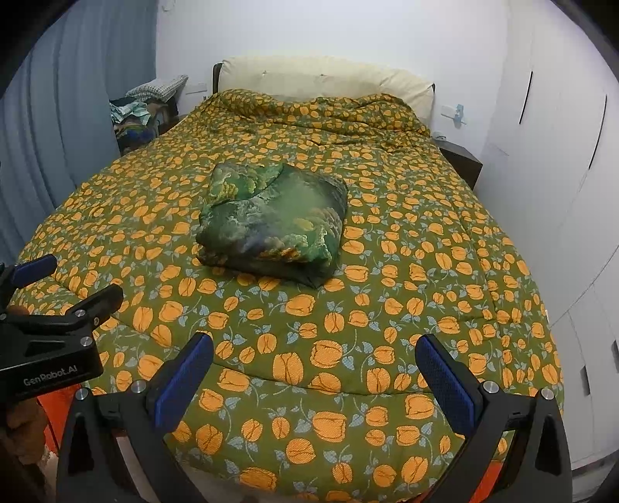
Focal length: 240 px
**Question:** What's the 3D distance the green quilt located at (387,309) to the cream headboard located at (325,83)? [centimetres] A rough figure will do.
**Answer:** 163 centimetres

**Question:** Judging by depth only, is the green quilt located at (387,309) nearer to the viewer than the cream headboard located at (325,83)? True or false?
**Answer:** True

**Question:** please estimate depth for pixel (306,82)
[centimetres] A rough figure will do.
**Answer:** 133 centimetres

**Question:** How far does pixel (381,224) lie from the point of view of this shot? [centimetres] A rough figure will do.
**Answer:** 60 centimetres

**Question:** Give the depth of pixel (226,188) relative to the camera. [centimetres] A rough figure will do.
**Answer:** 43 centimetres

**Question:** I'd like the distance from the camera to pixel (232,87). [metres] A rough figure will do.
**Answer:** 1.40 metres

